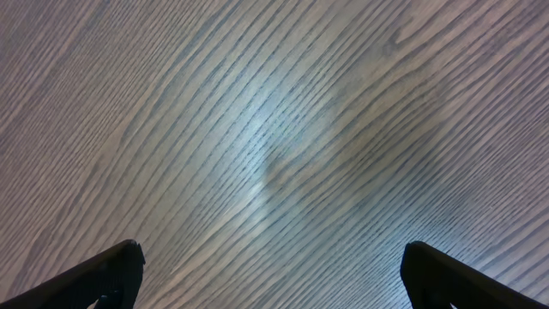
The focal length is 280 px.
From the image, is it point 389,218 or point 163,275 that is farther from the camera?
point 163,275

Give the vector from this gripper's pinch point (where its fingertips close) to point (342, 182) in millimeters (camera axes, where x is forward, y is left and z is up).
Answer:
(127, -56, 12)

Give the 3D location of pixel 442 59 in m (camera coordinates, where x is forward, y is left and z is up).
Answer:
(0.203, -0.125, 0.069)

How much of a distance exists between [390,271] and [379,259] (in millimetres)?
13

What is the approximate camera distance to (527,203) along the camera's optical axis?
203mm

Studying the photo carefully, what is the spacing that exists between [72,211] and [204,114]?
163mm

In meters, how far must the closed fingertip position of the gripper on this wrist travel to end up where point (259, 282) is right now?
0.165

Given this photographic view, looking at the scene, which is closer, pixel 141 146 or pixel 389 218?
pixel 389 218

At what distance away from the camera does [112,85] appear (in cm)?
24.5

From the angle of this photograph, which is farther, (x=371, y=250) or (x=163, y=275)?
(x=163, y=275)

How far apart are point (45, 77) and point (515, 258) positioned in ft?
1.388

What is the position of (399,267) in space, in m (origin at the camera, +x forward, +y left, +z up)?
(0.221, -0.102, -0.091)

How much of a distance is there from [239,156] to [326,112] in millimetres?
79

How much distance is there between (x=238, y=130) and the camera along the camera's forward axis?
23.1 centimetres

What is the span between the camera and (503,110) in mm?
200

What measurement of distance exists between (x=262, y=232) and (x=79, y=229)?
0.587 feet

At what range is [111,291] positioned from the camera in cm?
7.9

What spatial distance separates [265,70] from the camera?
8.79 inches

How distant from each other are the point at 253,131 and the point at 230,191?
5.5cm

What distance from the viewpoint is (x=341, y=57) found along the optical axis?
21.4 cm

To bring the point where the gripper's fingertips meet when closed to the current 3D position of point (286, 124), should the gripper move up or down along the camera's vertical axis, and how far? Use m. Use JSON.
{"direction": "up", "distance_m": 0.058}

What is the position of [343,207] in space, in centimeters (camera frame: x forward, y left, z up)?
(22.3, -5.7, -4.3)

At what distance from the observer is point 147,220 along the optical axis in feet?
0.825

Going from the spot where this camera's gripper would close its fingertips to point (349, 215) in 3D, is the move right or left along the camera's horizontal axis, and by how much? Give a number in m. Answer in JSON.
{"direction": "right", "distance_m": 0.062}

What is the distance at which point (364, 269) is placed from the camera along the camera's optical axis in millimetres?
225
